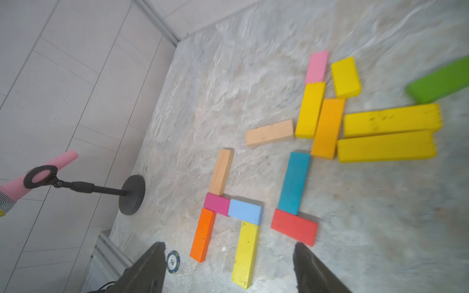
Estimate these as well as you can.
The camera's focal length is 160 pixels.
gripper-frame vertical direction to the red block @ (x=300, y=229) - down
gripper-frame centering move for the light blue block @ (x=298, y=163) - right: 4.4 inches, then down: 1.6 inches
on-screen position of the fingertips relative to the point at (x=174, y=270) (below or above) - above
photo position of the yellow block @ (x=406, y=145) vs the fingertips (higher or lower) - higher
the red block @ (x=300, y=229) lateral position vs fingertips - right: 4.0 inches
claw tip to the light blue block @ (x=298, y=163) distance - 8.0 inches
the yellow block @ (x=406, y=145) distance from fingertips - 9.7 inches
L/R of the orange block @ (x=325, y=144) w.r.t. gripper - right
